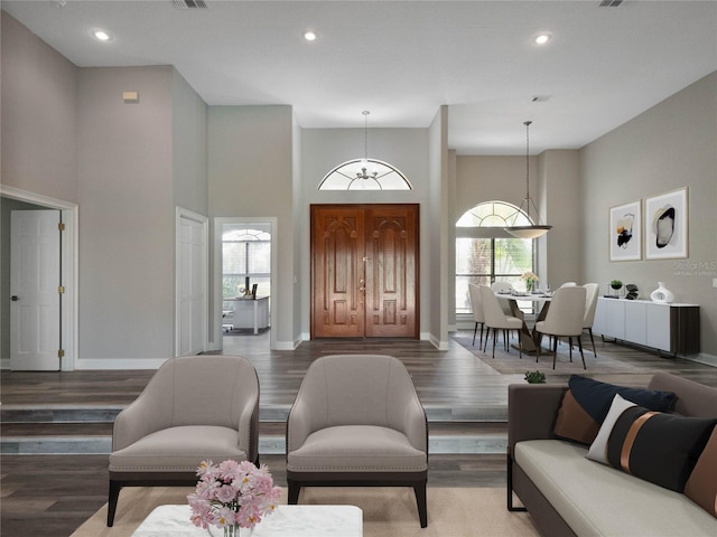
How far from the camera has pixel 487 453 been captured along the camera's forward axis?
345 centimetres

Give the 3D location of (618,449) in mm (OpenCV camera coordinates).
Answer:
(1217, 845, 2055)

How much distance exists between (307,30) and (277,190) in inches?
98.6

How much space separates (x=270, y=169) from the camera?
6398mm

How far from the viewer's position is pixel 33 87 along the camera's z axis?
4383 mm

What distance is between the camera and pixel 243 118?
638 cm

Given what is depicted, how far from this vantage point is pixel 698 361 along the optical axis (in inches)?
217

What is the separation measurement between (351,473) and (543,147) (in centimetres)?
764

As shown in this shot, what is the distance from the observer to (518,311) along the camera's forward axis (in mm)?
6316

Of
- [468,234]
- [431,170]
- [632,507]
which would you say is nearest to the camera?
[632,507]

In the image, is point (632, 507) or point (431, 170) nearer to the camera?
point (632, 507)

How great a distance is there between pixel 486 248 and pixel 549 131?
8.16 ft

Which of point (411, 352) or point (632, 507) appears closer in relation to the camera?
point (632, 507)

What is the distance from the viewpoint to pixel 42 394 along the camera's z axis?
414 centimetres

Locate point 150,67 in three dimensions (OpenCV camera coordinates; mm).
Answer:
(-2414, -2336, 5109)

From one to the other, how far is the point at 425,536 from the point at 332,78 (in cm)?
489

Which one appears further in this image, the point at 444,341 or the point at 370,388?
the point at 444,341

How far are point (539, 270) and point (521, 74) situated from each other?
444 centimetres

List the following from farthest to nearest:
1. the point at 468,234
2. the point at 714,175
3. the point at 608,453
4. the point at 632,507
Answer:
1. the point at 468,234
2. the point at 714,175
3. the point at 608,453
4. the point at 632,507

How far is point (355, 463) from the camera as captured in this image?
2398 mm

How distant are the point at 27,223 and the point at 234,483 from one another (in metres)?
5.08

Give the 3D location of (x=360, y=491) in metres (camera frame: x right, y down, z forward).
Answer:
(0.01, 1.44, 2.83)

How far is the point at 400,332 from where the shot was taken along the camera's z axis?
743 centimetres
